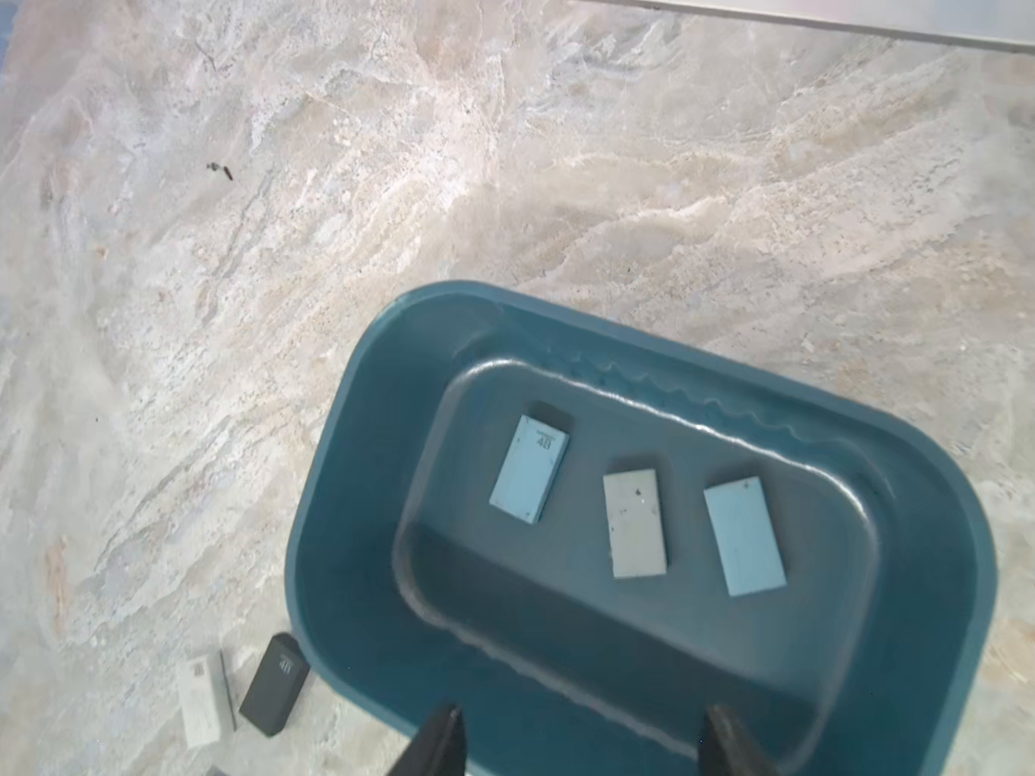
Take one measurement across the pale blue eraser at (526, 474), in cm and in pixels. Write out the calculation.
Physical span ≈ 4.4 cm
Opposite edges: (511, 515), (545, 425)
Span in pixels = √((545 − 511)² + (515 − 425)²) = 96 px
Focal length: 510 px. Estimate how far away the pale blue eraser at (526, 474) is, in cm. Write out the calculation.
Depth = focal length × physical span ÷ span in pixels = 510 × 4.4 ÷ 96 = 23.4 cm
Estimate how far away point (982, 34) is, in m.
0.233
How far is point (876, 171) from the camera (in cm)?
23.4
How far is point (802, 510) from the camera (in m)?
0.226
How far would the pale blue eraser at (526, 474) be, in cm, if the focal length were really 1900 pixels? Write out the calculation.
Depth = focal length × physical span ÷ span in pixels = 1900 × 4.4 ÷ 96 = 87.1 cm
